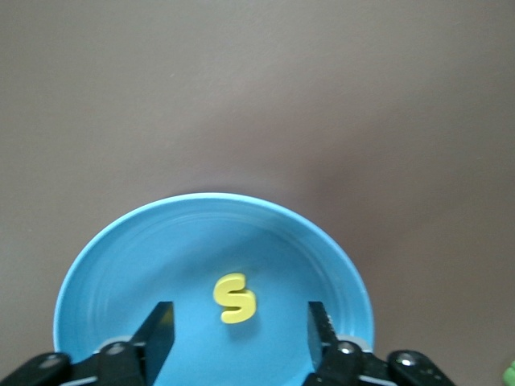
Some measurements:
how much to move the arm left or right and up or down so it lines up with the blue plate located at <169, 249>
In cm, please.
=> left 4.6, then up 2.6
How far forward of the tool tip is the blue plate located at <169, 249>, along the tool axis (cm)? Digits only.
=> 3.3
